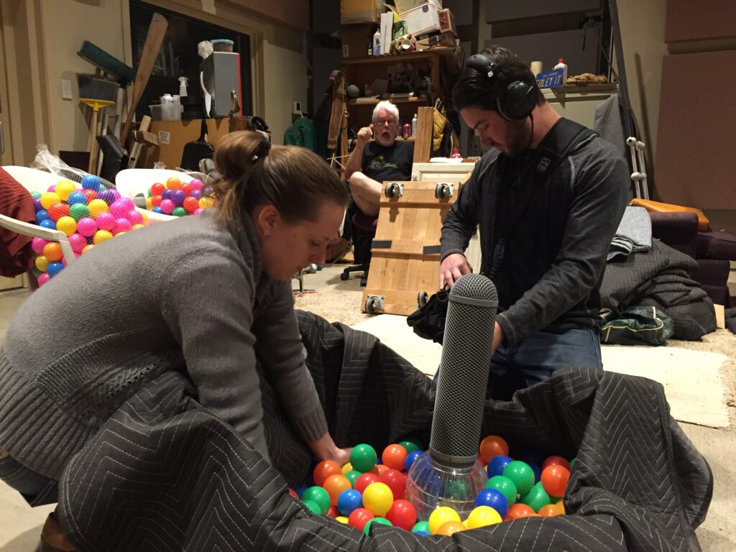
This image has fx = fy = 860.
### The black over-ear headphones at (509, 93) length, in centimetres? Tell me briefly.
Estimated 19 cm.

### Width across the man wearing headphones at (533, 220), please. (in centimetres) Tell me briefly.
45 cm

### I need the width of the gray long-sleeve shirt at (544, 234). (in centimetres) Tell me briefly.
Roughly 53 cm.

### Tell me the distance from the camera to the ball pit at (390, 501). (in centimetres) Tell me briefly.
About 190 cm from the camera.

